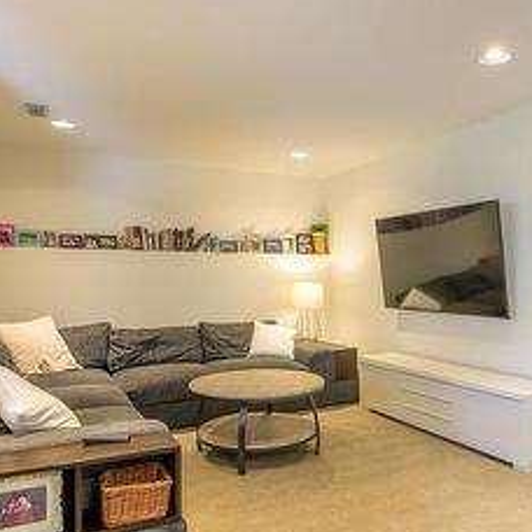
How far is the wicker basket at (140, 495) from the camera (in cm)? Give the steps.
Edge pixels: (99, 494), (172, 494)
True size: about 29.5 cm
Size in the image = 172 - 99 = 73 px
Focal length: about 540 px
Distance from the camera = focal length * true size / size in the image = 540 * 29.5 / 73 = 218.2 cm
